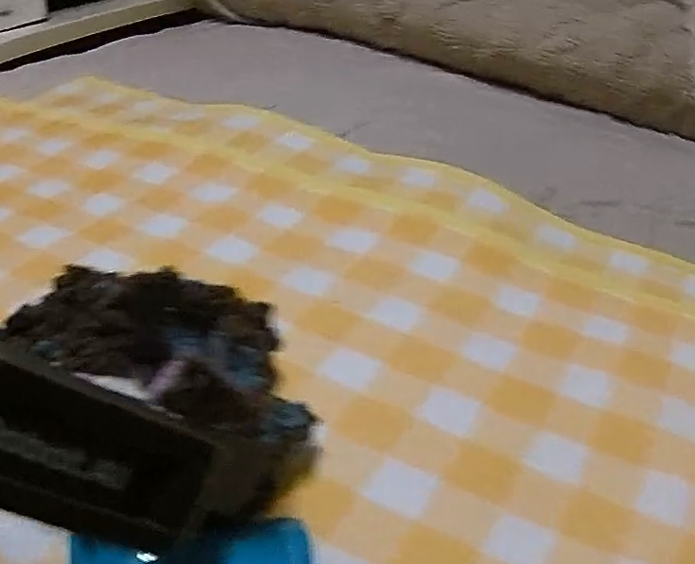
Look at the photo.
The depth of the spot at pixel x=76, y=54 is 585 mm.
From the lens, the spot at pixel x=312, y=316 is about 270 mm away.
The camera's distance to the spot at pixel x=538, y=415 comes out to 232 mm.
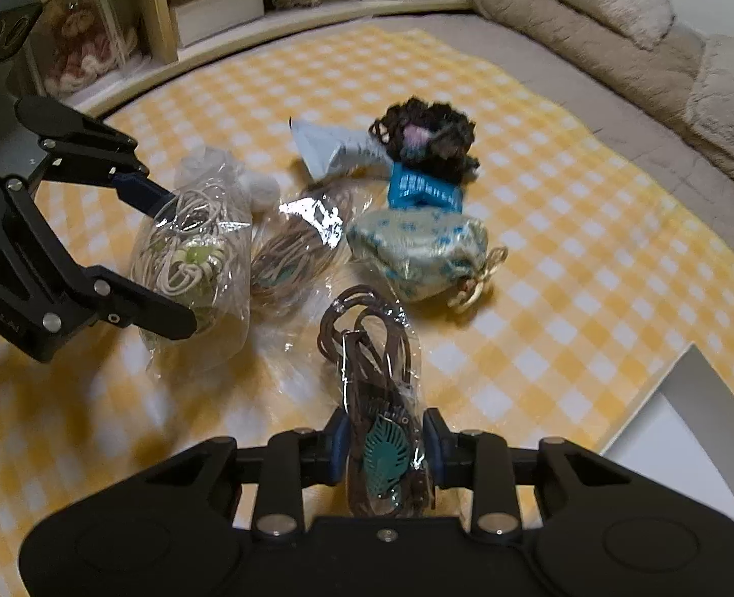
The depth of the spot at pixel x=341, y=26 is 515 mm.
From the lens, the spot at pixel x=281, y=389 is about 206 mm away.
The camera's distance to the spot at pixel x=117, y=471 comes out to 167 mm.
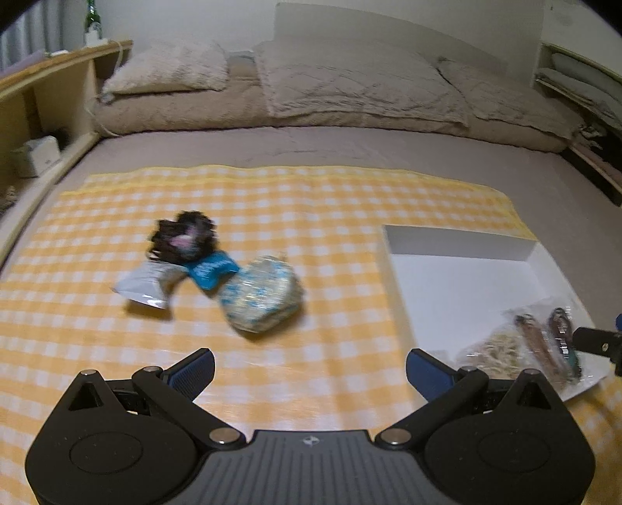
The depth of the spot at pixel x=156, y=194 is 449 mm.
From the lens, the spot at pixel x=504, y=141 is about 851 mm away.
The camera's distance to the spot at pixel x=465, y=84 comes out to 829 mm.
